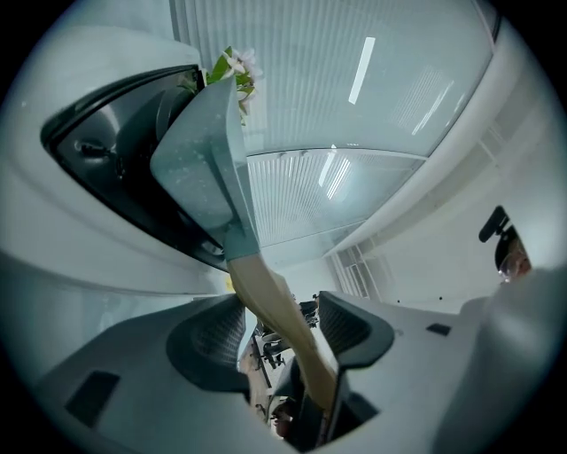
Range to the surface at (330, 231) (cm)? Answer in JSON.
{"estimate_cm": 177}
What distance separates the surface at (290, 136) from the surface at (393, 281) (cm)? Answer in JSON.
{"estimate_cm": 364}
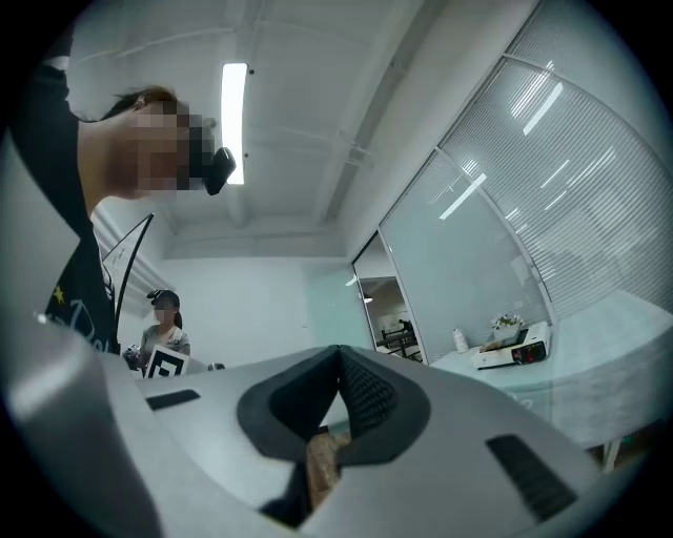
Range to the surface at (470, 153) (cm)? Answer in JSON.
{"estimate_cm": 86}
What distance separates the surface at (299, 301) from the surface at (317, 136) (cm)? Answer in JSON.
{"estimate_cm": 220}
